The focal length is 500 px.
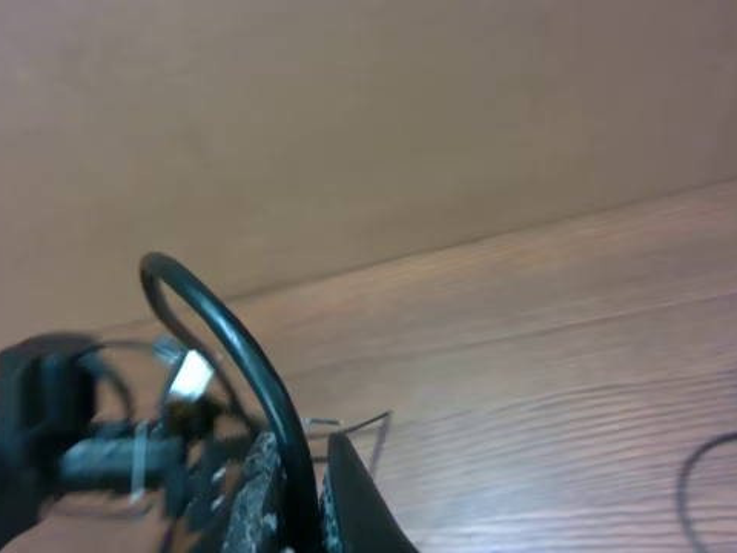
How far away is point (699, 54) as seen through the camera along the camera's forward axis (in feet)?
1.87

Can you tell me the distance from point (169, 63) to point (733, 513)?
0.70 m

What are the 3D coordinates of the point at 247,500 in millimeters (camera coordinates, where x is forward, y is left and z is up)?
(65, 16, -30)

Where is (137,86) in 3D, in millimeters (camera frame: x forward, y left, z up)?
(524, 255, 210)

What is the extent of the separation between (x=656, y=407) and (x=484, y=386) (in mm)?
177

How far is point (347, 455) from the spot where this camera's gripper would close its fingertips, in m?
0.01

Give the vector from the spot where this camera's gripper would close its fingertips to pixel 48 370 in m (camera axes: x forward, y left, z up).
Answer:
(0.236, 0.217, -0.033)

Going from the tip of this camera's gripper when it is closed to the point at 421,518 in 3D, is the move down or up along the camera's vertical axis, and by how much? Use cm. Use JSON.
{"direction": "down", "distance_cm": 22.6}

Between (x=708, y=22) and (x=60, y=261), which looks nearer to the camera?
(x=708, y=22)

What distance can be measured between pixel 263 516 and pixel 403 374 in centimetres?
60.4

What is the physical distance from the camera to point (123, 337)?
81.8 cm

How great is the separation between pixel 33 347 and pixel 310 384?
1.269 ft

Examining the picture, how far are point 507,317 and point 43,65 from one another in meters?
0.62

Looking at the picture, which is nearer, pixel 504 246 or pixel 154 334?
pixel 504 246

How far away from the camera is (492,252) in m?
0.74

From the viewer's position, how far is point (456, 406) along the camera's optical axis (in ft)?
2.01

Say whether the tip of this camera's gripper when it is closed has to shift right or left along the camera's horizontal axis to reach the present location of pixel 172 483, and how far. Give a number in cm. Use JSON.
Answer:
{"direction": "left", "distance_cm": 13.5}

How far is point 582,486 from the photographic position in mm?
531

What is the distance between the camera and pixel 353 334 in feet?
2.33

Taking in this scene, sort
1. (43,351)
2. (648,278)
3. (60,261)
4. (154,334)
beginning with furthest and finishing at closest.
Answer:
(154,334), (60,261), (648,278), (43,351)

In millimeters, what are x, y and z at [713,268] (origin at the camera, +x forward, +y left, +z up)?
(647, -418, 10)

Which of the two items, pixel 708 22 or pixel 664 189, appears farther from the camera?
pixel 664 189

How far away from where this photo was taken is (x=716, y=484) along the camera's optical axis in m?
0.51

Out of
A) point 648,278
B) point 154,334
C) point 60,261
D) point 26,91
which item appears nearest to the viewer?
point 26,91

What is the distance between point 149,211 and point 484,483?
21.16 inches

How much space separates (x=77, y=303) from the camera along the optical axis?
78.6 centimetres

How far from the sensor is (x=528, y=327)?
25.75 inches
